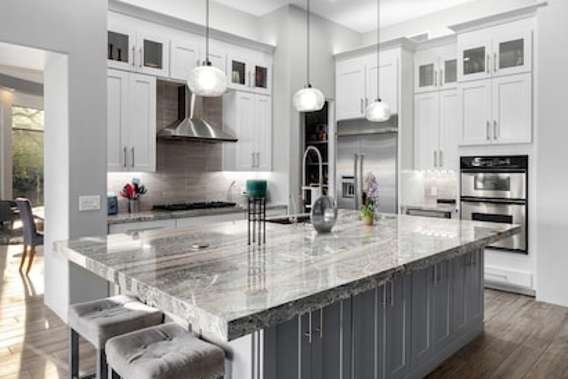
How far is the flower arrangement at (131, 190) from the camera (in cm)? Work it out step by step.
Edge pixels: (121, 197), (142, 183)
True size ≈ 27.4 cm
Size in pixels = √((142 - 121)² + (197 - 183)²) = 25 px
Focal length ≈ 420 px
Distance from the camera = focal length · true size / size in pixels = 420 · 27.4 / 25 = 460.3 cm
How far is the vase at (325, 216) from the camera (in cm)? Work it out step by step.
Edge pixels: (323, 194), (323, 233)
True size ≈ 25.9 cm
Size in pixels = 233 - 194 = 39 px
Distance from the camera = focal length · true size / size in pixels = 420 · 25.9 / 39 = 278.9 cm
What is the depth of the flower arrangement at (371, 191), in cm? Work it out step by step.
Edge pixels: (371, 171), (370, 212)
True size ≈ 31.1 cm
Size in pixels = √((371 - 370)² + (212 - 171)²) = 41 px
Distance from the camera = focal length · true size / size in pixels = 420 · 31.1 / 41 = 318.6 cm
